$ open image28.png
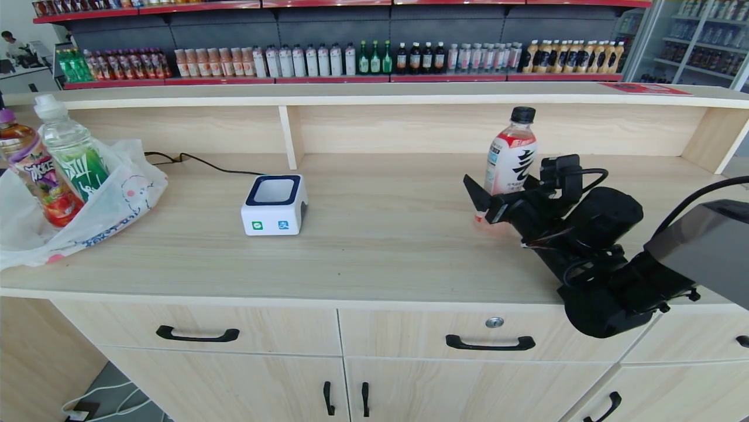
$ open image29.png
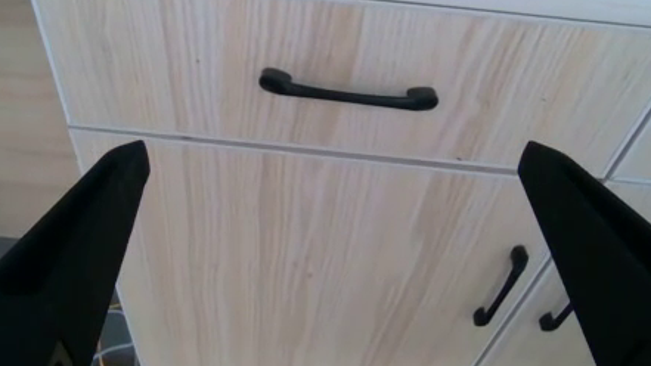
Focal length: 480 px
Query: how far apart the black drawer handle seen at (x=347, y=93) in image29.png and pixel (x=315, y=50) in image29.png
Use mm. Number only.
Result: 37
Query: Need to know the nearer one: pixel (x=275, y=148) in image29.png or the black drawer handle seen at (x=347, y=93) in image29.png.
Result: black drawer handle seen at (x=347, y=93) in image29.png
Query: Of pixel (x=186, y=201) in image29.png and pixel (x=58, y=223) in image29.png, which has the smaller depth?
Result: pixel (x=58, y=223) in image29.png
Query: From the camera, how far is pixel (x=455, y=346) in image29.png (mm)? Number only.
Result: 603
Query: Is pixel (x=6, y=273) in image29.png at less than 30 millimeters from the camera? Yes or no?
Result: no
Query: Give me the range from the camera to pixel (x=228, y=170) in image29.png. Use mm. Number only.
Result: 420
